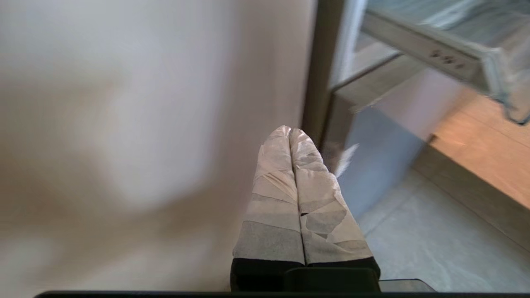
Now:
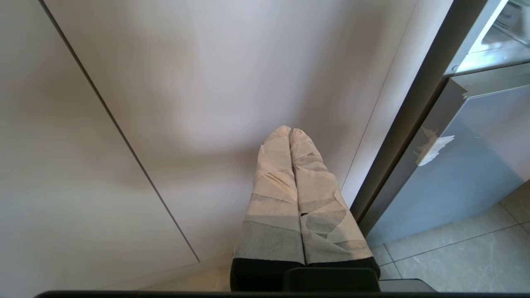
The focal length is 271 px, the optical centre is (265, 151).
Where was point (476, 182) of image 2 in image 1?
[388, 165]
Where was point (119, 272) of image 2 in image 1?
out of view
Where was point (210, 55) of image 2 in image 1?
out of view
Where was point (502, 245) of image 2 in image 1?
[422, 203]
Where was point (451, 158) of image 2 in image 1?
[360, 162]
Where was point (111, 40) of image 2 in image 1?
out of view
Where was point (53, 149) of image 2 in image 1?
out of view
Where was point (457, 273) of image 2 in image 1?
[396, 244]
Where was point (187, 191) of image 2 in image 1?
out of view
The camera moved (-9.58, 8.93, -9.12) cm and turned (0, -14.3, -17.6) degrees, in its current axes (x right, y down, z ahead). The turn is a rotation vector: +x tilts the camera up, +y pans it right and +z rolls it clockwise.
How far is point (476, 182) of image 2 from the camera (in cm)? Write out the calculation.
Same point in image 1: (388, 165)
Lens distortion: small
Corrected for the turn = (388, 165) rotated by (0, 14.3, 17.6) degrees = (468, 221)
Parallax in y = 221 - 182 = 39 px
Pixels from centre = 221 - 151 = 70 px
Depth = (focal length · move down - pixels from centre · move ahead) / parallax = (271 · 8.93 - 70 · (-9.12)) / 39 = (2420.03 - (-638.4)) / 39 = 3058.43 / 39 = 78.4 cm
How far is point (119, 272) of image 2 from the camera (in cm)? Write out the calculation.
Same point in image 1: out of view, so can't triangulate
Depth ≈ 71.1 cm
